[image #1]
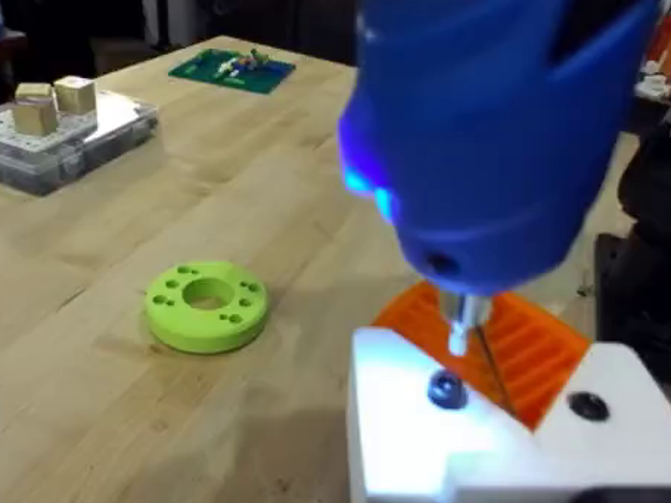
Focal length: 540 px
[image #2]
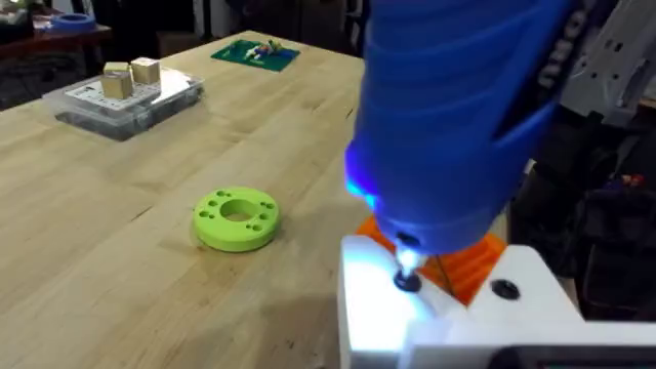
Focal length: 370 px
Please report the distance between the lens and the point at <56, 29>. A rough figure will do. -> 1.11 m, roughly.
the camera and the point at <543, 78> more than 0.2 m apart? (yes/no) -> No
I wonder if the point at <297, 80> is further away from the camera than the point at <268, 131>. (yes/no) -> Yes
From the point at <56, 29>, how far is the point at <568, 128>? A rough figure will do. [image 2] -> Close to 1.34 m.
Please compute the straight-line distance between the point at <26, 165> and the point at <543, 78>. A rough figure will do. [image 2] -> Just about 0.53 m.
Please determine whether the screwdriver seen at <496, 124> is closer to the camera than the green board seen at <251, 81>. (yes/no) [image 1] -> Yes
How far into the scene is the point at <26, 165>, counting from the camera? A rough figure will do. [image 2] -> 0.43 m, roughly.
